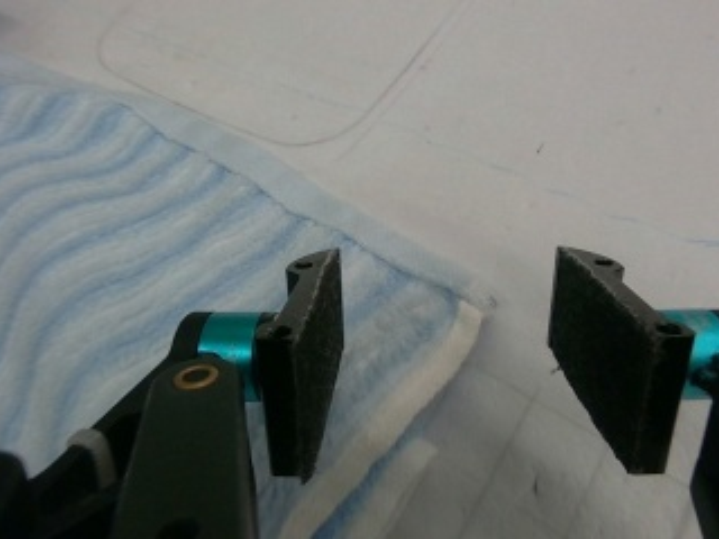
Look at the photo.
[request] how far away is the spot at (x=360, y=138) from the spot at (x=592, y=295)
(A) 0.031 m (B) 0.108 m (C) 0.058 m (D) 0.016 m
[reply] (B) 0.108 m
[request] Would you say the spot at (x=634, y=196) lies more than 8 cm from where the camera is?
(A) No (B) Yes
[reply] (B) Yes
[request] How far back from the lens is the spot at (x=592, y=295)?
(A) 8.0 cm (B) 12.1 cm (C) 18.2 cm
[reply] (A) 8.0 cm
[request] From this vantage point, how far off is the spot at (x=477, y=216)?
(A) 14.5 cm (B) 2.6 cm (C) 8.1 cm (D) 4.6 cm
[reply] (A) 14.5 cm
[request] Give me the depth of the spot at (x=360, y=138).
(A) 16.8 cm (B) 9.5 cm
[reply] (A) 16.8 cm
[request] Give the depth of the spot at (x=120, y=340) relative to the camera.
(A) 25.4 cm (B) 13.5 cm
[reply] (B) 13.5 cm
